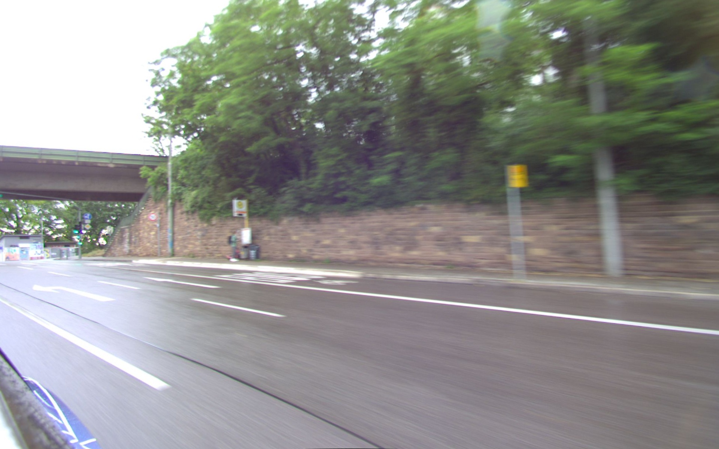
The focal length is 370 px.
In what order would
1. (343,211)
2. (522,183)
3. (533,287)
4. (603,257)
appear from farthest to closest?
(343,211) > (522,183) > (603,257) > (533,287)

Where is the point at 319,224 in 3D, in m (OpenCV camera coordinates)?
(-1.70, 0.08, 18.26)

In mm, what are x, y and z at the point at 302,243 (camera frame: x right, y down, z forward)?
(-2621, 1020, 18974)

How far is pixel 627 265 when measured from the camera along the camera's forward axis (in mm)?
10630

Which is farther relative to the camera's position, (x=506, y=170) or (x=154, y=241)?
(x=154, y=241)

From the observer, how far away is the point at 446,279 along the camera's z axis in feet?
36.9

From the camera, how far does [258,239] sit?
21196mm

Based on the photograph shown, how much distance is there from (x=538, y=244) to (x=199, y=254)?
826 inches

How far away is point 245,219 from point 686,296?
64.8ft

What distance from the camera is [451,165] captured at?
15.2m

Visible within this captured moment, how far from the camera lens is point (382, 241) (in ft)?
52.2

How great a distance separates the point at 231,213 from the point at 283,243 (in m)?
5.22

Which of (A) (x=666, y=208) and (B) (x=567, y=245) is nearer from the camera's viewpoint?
(A) (x=666, y=208)

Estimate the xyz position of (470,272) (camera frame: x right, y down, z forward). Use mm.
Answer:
(3733, 1536, 11979)

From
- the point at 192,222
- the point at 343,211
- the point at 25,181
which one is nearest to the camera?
the point at 343,211

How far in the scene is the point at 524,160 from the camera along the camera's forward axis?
12.3 m

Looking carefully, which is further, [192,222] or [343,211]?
[192,222]

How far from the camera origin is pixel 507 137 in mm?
16677

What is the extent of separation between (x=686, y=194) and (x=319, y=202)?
44.6 feet

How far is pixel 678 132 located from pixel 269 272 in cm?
1337

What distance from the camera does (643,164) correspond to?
36.7 feet

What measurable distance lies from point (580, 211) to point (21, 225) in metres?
83.7

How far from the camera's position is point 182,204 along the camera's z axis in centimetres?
2706
